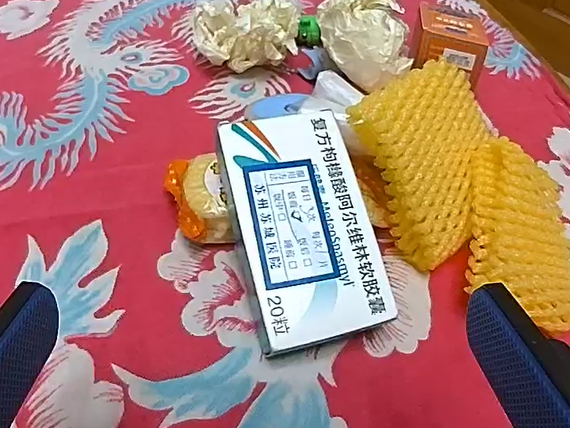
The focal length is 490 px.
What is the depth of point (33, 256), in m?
0.194
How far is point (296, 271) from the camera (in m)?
0.170
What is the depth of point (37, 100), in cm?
27.7
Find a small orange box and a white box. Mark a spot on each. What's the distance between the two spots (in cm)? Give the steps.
Small orange box: pixel (442, 33), depth: about 28.8 cm
White box: pixel (315, 274), depth: about 17.0 cm
Offset across the image: about 14.9 cm
Depth offset = 28.8 - 17.0 = 11.8 cm
Total distance = sqrt(offset across the image^2 + depth offset^2) = sqrt(14.9^2 + 11.8^2) = 19.0 cm
